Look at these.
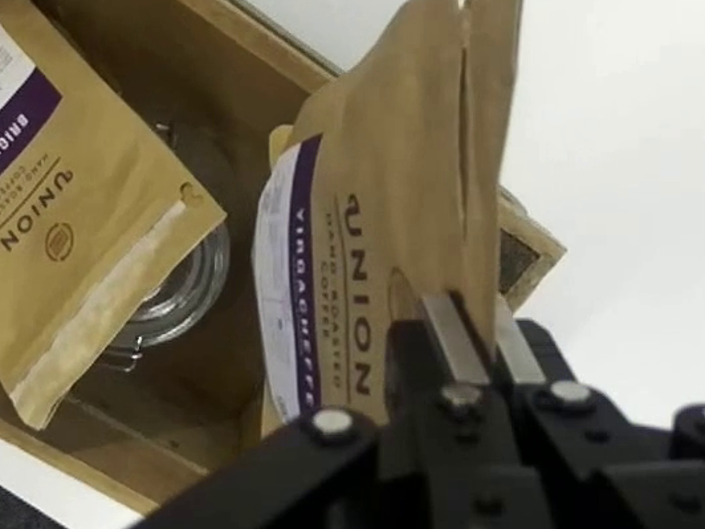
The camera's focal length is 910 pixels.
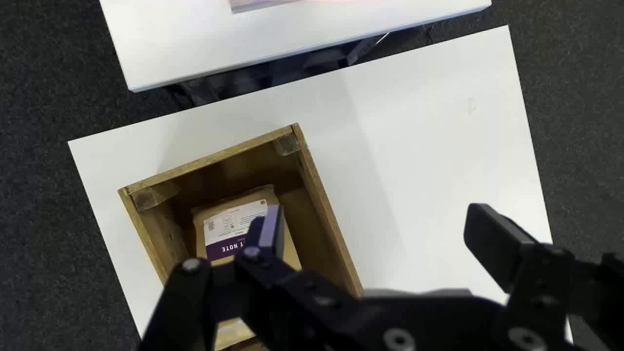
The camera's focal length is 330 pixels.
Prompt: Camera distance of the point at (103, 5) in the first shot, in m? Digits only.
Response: 0.48

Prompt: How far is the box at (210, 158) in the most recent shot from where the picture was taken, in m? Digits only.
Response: 0.39

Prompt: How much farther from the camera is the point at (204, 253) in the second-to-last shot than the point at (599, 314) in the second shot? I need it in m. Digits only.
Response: 0.32

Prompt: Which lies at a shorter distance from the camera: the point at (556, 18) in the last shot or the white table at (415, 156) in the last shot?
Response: white table at (415, 156) in the last shot

